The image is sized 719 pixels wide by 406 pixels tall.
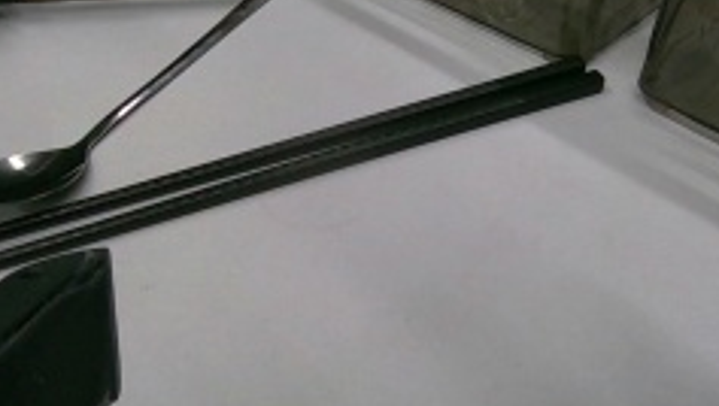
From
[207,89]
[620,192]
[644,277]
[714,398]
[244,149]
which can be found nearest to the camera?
[714,398]

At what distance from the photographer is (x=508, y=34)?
9.75 inches

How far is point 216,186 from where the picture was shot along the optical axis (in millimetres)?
205

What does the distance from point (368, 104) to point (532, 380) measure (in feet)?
0.371

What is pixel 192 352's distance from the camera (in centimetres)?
16.6

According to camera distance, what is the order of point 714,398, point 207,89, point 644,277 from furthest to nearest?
point 207,89, point 644,277, point 714,398

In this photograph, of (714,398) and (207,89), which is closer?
(714,398)

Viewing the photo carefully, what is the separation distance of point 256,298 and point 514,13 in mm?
139

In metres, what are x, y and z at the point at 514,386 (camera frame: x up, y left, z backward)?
(-0.043, -0.036, -0.152)

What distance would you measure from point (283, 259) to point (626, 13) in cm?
15.0

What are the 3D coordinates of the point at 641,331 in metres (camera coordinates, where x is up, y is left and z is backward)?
(-0.032, -0.069, -0.159)

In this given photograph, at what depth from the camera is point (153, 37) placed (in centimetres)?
27.1

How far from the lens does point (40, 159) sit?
0.212 meters

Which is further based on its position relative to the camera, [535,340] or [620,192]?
[620,192]

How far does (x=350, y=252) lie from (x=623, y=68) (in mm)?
121

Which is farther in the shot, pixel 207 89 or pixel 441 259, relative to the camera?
pixel 207 89

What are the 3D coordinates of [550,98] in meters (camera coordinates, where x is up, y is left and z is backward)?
(0.034, -0.063, -0.218)

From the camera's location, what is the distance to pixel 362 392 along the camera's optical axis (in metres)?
0.155

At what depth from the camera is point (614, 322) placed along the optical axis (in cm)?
16.2

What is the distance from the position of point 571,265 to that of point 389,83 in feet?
0.316

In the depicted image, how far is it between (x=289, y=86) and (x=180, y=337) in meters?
0.106

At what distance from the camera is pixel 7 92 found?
0.835 ft

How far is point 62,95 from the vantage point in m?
0.249
